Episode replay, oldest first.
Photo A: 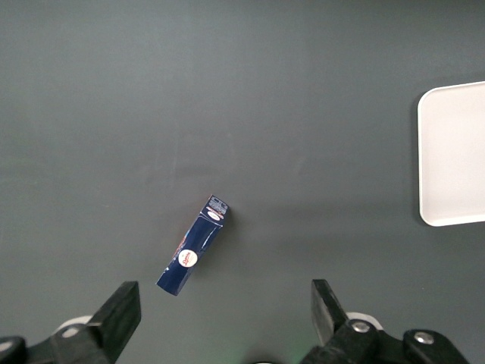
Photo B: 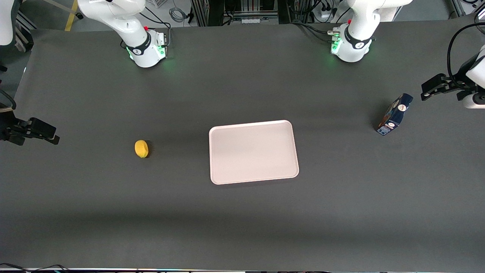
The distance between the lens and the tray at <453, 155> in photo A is 58 cm.
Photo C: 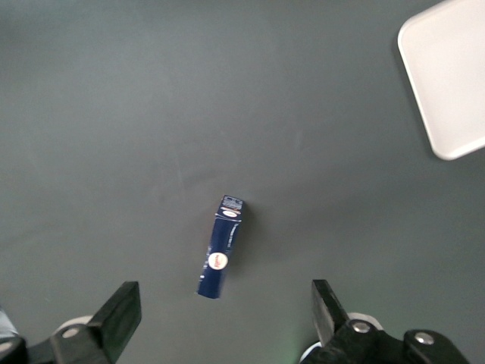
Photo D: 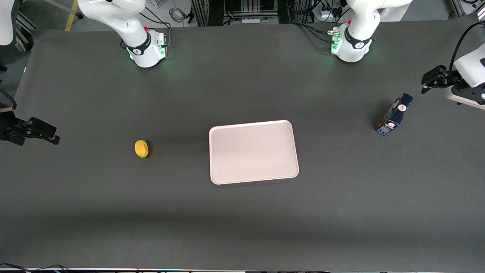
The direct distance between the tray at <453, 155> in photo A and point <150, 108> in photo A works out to 60 cm.
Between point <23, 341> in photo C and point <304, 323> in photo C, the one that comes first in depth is point <23, 341> in photo C.
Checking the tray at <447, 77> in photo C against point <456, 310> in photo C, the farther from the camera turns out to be point <456, 310> in photo C.
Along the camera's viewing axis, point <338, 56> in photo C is 49 cm out.
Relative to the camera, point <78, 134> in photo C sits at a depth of 55 cm.
